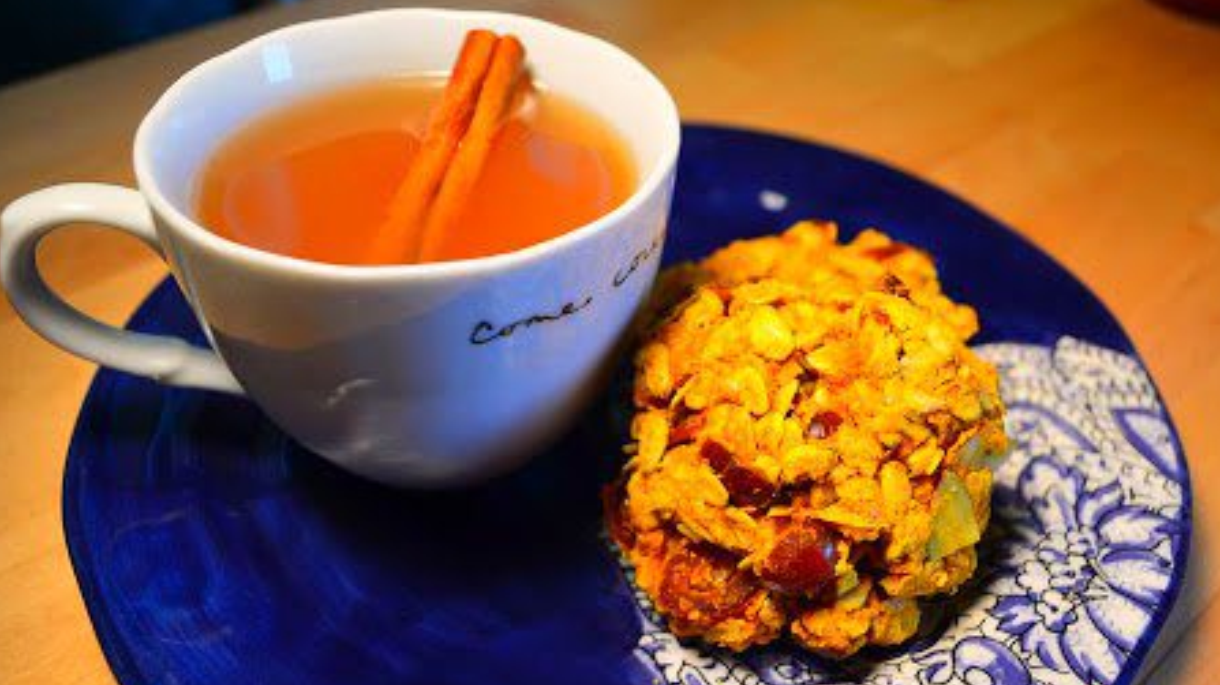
distance from camera to the teacup handle	29.9cm.
distance from camera to the amber tea	32.0cm.
distance from camera to the white teacup	26.1cm.
distance from camera to the cup rim at <399, 271>	25.4cm.
distance from camera to pixel <1073, 609>	27.7cm.
distance from camera to pixel <421, 328>	26.2cm.
